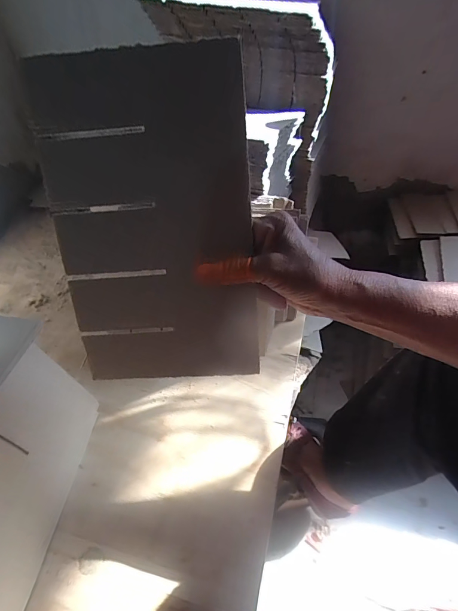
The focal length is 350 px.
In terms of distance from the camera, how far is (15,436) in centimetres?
39.3

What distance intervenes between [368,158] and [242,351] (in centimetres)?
68.3

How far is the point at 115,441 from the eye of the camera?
0.457 m

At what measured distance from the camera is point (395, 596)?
580 millimetres

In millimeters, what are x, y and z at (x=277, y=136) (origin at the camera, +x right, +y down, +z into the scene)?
(68, -236, 484)

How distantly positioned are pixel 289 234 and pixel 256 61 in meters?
0.429

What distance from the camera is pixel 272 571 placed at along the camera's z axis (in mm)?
615

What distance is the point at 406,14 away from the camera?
750 millimetres

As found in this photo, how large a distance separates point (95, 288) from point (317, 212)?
2.423ft

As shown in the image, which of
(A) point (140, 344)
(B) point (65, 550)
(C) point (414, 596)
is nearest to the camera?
(A) point (140, 344)

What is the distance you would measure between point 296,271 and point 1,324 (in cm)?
31.6

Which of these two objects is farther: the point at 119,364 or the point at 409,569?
the point at 409,569

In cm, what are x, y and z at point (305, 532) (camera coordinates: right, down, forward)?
(14.2, 42.5, 64.6)

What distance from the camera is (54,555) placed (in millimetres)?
373

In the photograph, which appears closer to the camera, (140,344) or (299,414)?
(140,344)

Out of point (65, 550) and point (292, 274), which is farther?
point (65, 550)

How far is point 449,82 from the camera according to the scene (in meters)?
0.670

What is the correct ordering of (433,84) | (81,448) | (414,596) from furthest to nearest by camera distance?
(433,84), (414,596), (81,448)

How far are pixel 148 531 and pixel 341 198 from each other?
2.690 feet

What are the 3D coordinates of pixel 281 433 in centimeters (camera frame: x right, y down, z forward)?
(6.9, 16.7, 44.9)

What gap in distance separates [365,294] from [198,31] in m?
0.521

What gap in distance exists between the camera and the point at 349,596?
1.921 ft

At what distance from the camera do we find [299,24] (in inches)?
19.99
